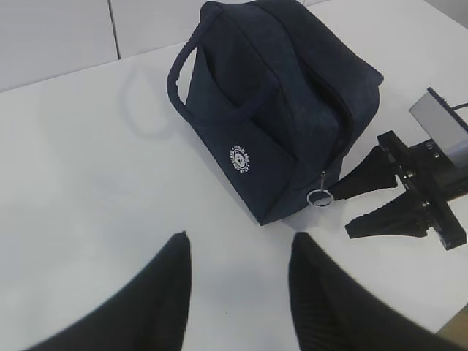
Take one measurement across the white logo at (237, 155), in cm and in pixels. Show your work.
Physical size ~ 3.4 cm
Edge pixels: (233, 146), (246, 172)
Size in the image = sqrt((246 - 233)**2 + (172 - 146)**2) = 29 px
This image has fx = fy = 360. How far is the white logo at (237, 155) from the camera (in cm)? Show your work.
Depth = focal length * physical size / size in the image = 360 * 3.4 / 29 = 42.2 cm
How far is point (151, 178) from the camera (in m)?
0.46
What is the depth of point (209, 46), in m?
0.39
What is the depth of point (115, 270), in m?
0.39
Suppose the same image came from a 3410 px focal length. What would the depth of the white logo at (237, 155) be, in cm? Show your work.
Depth = focal length * physical size / size in the image = 3410 * 3.4 / 29 = 399.8 cm
